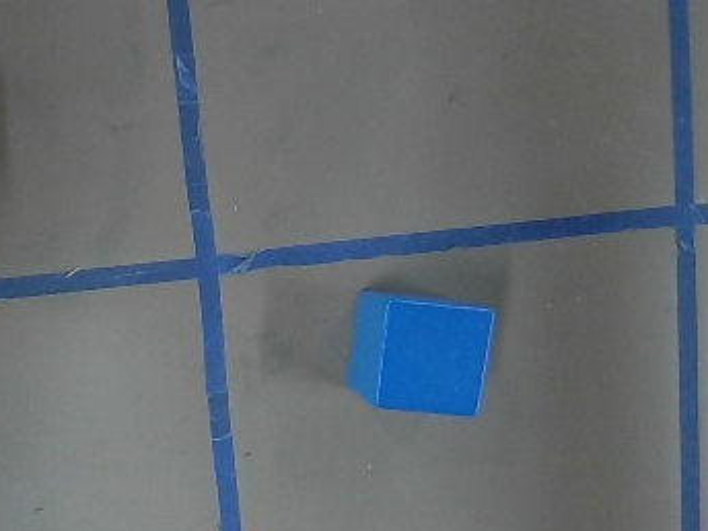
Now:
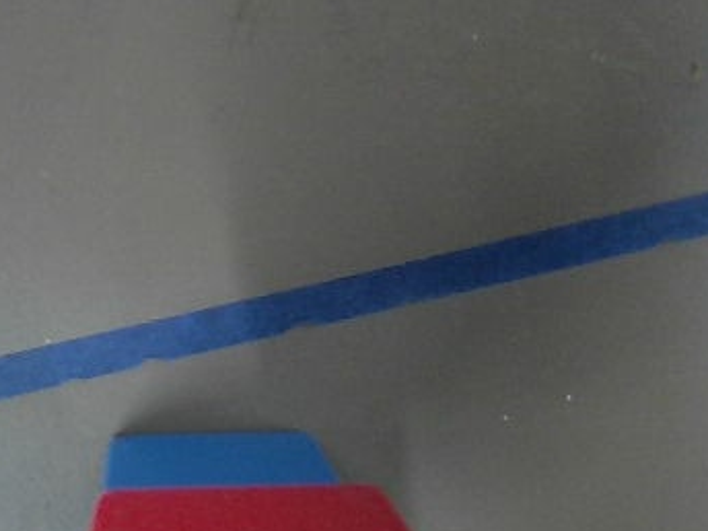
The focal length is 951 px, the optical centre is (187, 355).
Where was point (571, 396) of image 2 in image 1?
[579, 298]
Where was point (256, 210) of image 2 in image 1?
[444, 189]
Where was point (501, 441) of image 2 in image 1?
[544, 317]
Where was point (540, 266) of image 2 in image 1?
[571, 233]
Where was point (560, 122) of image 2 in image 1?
[586, 166]
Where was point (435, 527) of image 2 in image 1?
[508, 358]
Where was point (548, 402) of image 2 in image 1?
[568, 300]
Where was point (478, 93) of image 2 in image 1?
[551, 149]
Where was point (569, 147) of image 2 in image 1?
[589, 178]
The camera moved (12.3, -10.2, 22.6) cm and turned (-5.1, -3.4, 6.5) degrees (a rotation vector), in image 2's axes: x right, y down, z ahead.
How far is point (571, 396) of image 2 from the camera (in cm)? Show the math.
Match in image 1: (579, 298)
Lens distortion: small
Without the rotation = (579, 298) rotated by (5.1, 3.4, -6.5) degrees = (637, 161)
Parallax in y = 161 - 396 = -235 px
Pixels from centre = 161 - 355 = -194 px
Depth = (focal length · move down - pixels from centre · move ahead) / parallax = (951 · (-10.2) - (-194) · 22.6) / (-235) = (-9700.2 - (-4384.4)) / (-235) = -5315.8 / (-235) = 22.6 cm
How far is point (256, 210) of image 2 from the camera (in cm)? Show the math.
Match in image 1: (444, 189)
Lens distortion: small
Without the rotation = (444, 189) rotated by (5.1, 3.4, -6.5) degrees = (485, 64)
Parallax in x = 485 - 256 = 229 px
Pixels from centre = 485 - 187 = 298 px
Depth = (focal length · move right - pixels from centre · move ahead) / parallax = (951 · 12.3 - 298 · 22.6) / 229 = (11697.3 - 6734.8) / 229 = 4962.5 / 229 = 21.7 cm
